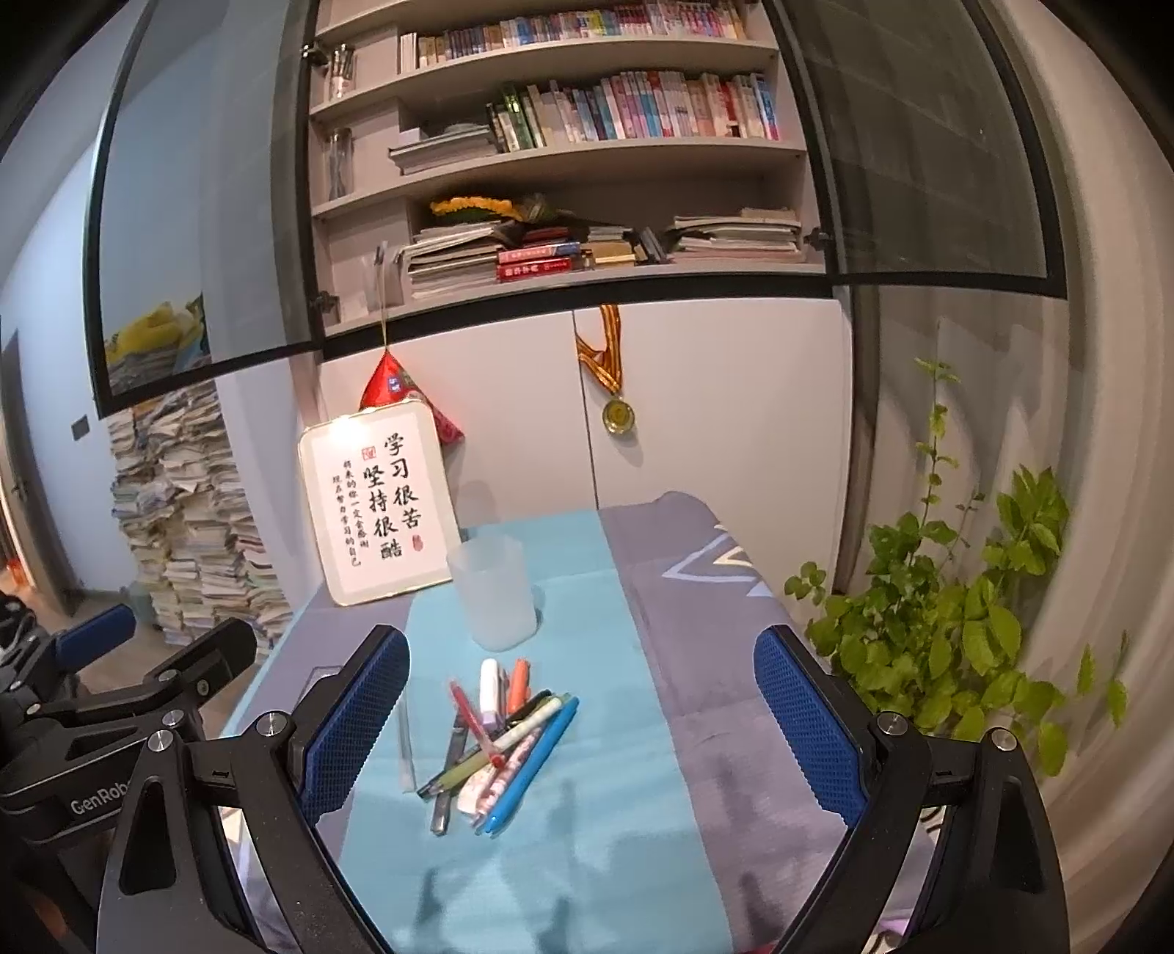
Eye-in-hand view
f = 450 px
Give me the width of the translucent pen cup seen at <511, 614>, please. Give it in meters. Something like 0.068 meters.
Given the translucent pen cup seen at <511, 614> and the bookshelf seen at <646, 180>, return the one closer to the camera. The closer one is the translucent pen cup.
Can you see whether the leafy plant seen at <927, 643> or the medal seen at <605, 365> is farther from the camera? The medal, by depth.
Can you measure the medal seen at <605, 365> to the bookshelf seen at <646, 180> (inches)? roughly 21.0 inches
